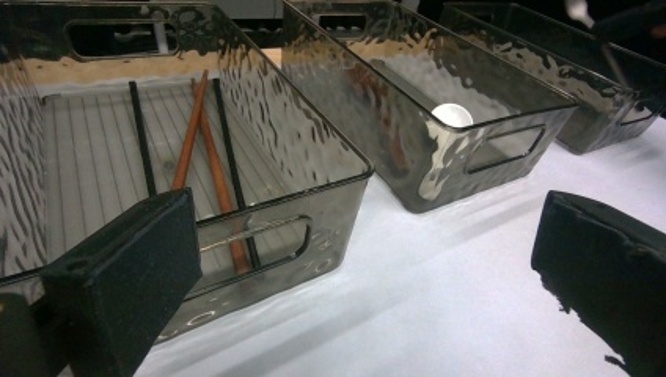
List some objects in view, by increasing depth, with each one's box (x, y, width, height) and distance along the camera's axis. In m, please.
1. brown wooden chopstick: [192, 79, 59, 196]; 0.198 m
2. brown wooden chopstick: [171, 69, 36, 121]; 0.228 m
3. clear gray plastic bin: [283, 0, 293, 212]; 0.251 m
4. clear gray plastic bin: [0, 2, 372, 337]; 0.295 m
5. clear gray plastic bin: [440, 3, 226, 151]; 0.330 m

